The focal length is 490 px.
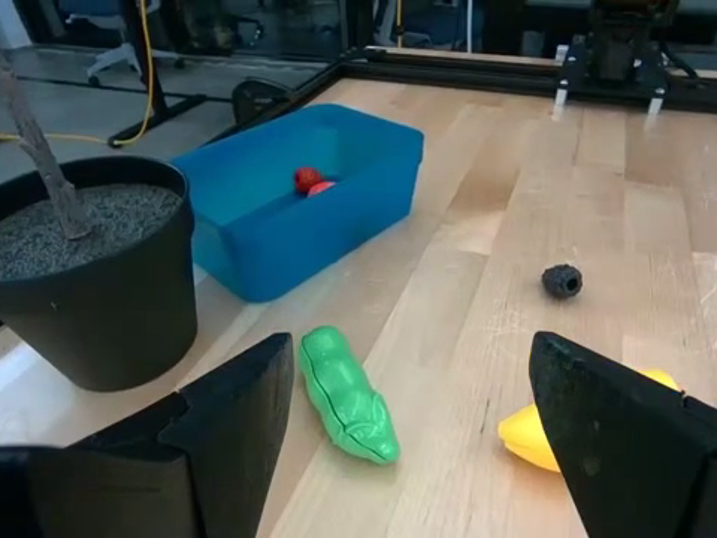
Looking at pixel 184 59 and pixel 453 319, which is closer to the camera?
pixel 453 319

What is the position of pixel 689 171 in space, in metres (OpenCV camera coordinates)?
(0.314, -0.093, 0.450)

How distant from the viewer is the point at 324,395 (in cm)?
23.9

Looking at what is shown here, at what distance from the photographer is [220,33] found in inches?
141.15

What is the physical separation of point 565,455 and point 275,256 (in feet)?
0.808

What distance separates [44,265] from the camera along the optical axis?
0.239 metres

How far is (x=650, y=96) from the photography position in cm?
55.8

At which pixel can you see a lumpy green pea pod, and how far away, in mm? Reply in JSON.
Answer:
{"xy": [348, 392], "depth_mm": 233}

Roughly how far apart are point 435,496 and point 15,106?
0.832 ft

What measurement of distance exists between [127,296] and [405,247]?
0.206 m

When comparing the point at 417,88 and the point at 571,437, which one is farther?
the point at 417,88

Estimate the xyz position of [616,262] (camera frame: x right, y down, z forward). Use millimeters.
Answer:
(188, -5, 348)

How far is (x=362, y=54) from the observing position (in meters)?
0.750

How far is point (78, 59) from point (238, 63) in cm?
130.0

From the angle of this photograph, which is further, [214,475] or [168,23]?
[168,23]

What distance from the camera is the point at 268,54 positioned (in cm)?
361.5

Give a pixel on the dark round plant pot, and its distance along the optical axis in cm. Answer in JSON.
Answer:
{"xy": [72, 277], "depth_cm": 20.8}

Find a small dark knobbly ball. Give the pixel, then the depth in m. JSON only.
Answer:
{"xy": [562, 280], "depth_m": 0.309}

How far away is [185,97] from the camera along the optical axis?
310.4 cm

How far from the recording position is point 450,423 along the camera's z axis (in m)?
0.248
